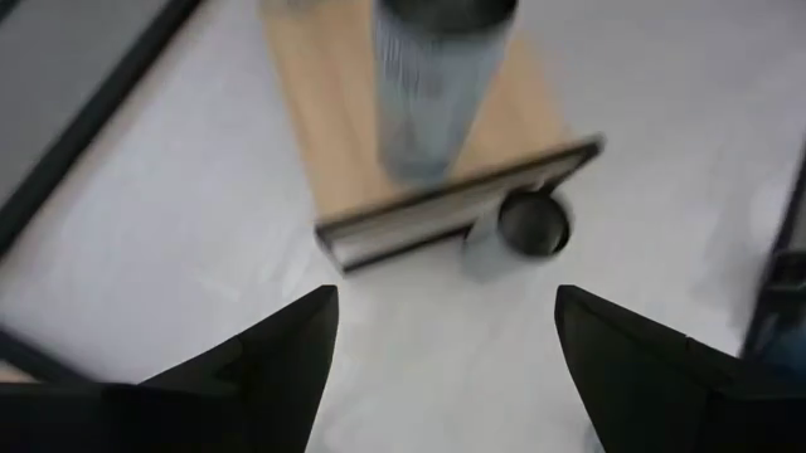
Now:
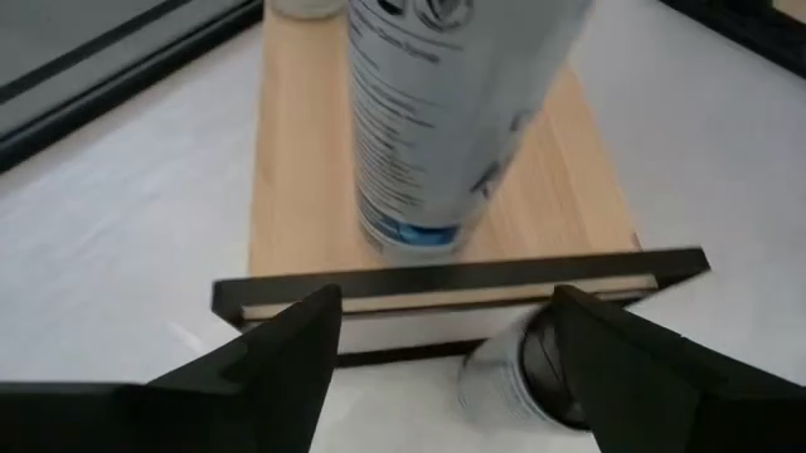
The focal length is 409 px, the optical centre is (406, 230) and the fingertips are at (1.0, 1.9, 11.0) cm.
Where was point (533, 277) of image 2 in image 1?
[499, 173]
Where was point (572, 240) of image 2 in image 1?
[522, 143]
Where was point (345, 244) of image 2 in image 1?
[374, 177]
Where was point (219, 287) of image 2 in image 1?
[317, 232]
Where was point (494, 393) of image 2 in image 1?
[488, 252]
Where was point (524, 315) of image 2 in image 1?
[499, 199]
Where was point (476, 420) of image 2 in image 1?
[482, 274]
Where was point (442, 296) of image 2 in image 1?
[442, 200]
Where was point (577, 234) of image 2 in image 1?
[524, 139]
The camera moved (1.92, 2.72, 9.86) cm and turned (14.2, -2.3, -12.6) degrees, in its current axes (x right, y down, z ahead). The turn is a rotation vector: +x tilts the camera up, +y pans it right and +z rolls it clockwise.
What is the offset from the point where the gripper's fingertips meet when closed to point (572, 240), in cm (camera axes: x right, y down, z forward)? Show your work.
Match in image 1: (522, 143)
Lens distortion: small
With the camera's turn undone = (522, 143) rotated by (-14.2, 2.3, 12.6) degrees = (543, 273)
Disparity in y = 273 - 240 = 33 px
Pixels from centre = 273 - 230 = 43 px
Depth = (focal length · move down - pixels from centre · move ahead) / disparity = (409 · 2.72 - 43 · 9.86) / 33 = (1112.48 - 423.98) / 33 = 688.5 / 33 = 20.9 cm
Right of the camera = (x - centre x) · depth / focal length = (572 - 406) · 20.9 / 409 = 8.5 cm
Down from the camera = (y - centre y) · depth / focal length = (240 - 230) · 20.9 / 409 = 0.5 cm
From the fingertips = (right, down, depth) - fingertips = (8.5, 0.5, 20.9) - (1.0, 1.9, 11.0) = (7.5, -1.4, 9.9) cm
Would closing now pinch that exact spot? no
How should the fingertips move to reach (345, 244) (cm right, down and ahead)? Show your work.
Match in image 1: (374, 177)
Lens distortion: small
With the camera's turn undone = (374, 177) rotated by (-14.2, 2.3, 12.6) degrees = (392, 274)
Disparity in x = 392 - 345 = 47 px
Pixels from centre = 392 - 406 = -14 px
Depth = (focal length · move right - pixels from centre · move ahead) / disparity = (409 · 1.92 - (-14) · 9.86) / 47 = (785.28 - (-138.04)) / 47 = 923.32 / 47 = 19.6 cm
Right of the camera = (x - centre x) · depth / focal length = (345 - 406) · 19.6 / 409 = -2.9 cm
Down from the camera = (y - centre y) · depth / focal length = (244 - 230) · 19.6 / 409 = 0.7 cm
From the fingertips = (right, down, depth) - fingertips = (-2.9, 0.7, 19.6) - (1.0, 1.9, 11.0) = (-3.9, -1.2, 8.6) cm
Would closing now pinch that exact spot? no
